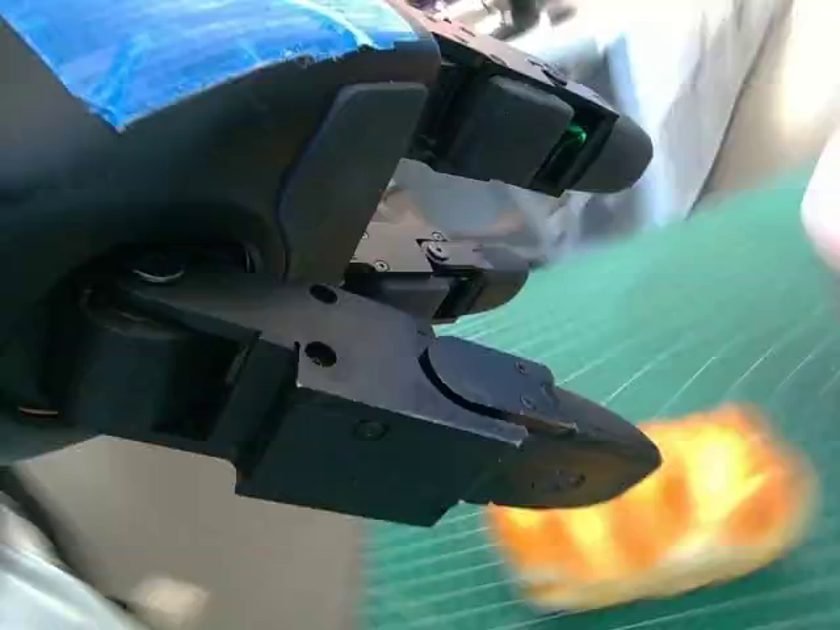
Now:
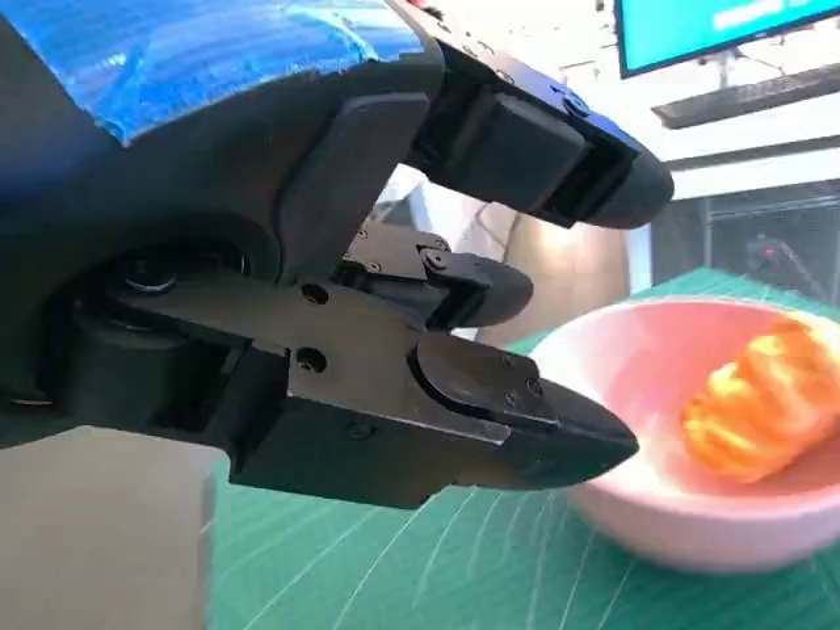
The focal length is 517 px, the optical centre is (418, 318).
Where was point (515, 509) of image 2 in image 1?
[782, 384]
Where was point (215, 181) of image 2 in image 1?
on the gripper
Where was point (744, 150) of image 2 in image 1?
out of view
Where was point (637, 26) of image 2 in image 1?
out of view
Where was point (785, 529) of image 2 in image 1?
out of view
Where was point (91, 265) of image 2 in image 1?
on the gripper
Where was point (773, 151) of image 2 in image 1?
out of view
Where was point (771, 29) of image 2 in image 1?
out of view
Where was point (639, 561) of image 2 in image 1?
out of view
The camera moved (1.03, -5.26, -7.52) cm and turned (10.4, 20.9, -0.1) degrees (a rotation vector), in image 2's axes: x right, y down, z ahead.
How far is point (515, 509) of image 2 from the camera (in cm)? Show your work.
Match in image 1: (782, 384)
Lens distortion: small
With the camera's turn undone = (782, 384) rotated by (-10.4, -20.9, 0.1) degrees = (557, 465)
Disparity in y = 465 − 509 = -44 px
Pixels from centre = 465 − 318 = 147 px
Depth = (focal length × move down − pixels from centre × move ahead) ÷ disparity = (517 × (-5.26) − 147 × (-7.52)) ÷ (-44) = (-2719.42 − (-1105.44)) ÷ (-44) = -1613.98 ÷ (-44) = 36.7 cm
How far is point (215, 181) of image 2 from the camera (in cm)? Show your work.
Match in image 1: it moves with the camera, so can't triangulate
Depth ≈ 5.7 cm
